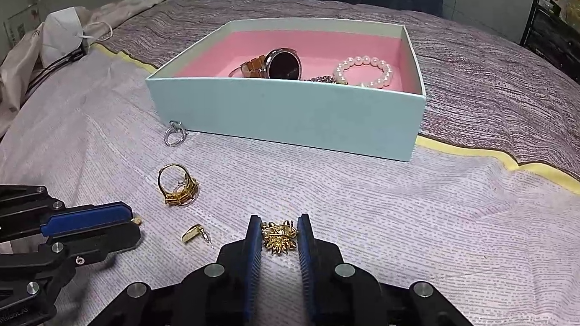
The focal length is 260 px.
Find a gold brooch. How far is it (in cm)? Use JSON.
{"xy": [277, 235], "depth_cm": 12.2}
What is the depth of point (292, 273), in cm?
11.0
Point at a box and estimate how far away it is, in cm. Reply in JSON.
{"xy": [194, 92], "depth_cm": 16.8}
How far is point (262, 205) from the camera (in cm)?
14.0
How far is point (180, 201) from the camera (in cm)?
14.5
